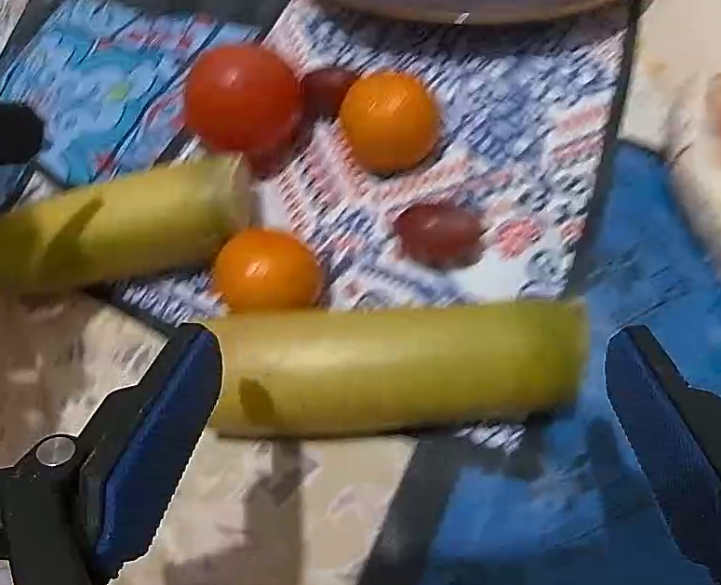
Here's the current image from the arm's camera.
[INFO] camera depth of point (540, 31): 8.7 inches
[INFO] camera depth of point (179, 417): 3.8 inches
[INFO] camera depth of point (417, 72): 8.9 inches
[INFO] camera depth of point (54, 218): 7.2 inches
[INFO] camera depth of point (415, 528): 5.8 inches
